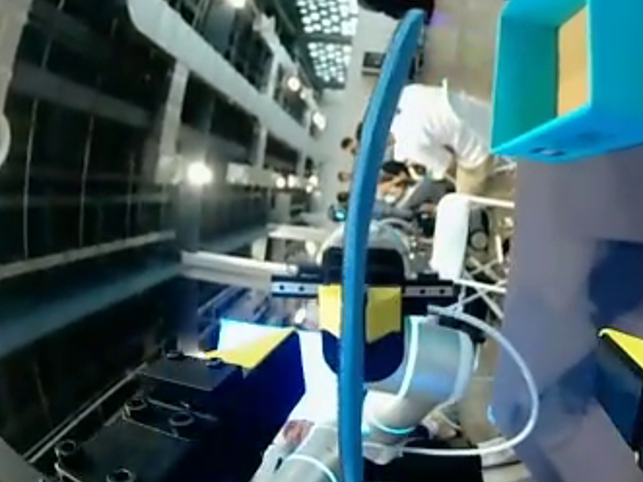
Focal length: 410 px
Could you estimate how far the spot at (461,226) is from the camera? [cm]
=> The depth is 187 cm.
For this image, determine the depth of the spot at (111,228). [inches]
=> The depth is 209 in.
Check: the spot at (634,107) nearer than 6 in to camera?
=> no
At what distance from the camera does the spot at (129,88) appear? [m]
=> Estimated at 4.95 m.
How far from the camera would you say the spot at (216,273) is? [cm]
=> It's roughly 701 cm from the lens.
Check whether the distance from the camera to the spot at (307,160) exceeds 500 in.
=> no
